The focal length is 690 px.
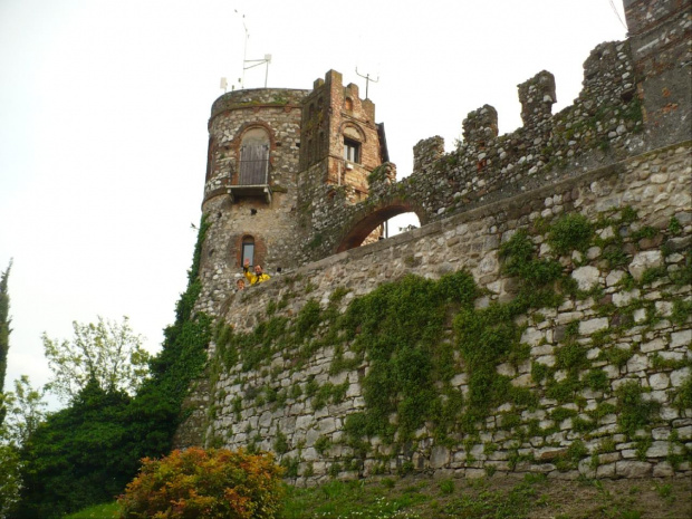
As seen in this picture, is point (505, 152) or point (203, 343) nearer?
point (505, 152)

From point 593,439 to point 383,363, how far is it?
335cm

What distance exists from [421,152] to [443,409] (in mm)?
9896

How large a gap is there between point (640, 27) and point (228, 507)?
11.2 metres

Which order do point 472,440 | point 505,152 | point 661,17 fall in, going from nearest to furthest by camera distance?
1. point 472,440
2. point 661,17
3. point 505,152

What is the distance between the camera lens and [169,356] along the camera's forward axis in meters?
22.9

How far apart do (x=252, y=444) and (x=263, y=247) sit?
38.7ft

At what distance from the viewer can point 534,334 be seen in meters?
8.48

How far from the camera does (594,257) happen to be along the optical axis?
8.24m

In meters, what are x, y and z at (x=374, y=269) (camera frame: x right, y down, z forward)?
(0.46, 0.16, 11.12)

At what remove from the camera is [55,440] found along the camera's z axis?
70.1 ft

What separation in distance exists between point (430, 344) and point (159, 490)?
3958mm

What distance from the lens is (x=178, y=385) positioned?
2216cm

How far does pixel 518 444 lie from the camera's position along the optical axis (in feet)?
26.7

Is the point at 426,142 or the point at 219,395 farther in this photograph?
the point at 426,142

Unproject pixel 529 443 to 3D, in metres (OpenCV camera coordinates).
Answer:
(2.13, 2.13, 8.05)

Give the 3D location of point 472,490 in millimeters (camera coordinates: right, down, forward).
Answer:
(1479, 2697, 8109)

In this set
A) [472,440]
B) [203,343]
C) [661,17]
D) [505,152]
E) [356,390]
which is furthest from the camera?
[203,343]

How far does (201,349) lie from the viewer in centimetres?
2206

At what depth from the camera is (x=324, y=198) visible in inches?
877

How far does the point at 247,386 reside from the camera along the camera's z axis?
1270 cm

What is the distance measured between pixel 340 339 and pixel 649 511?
5.57 meters

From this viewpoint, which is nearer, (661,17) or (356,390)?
(356,390)
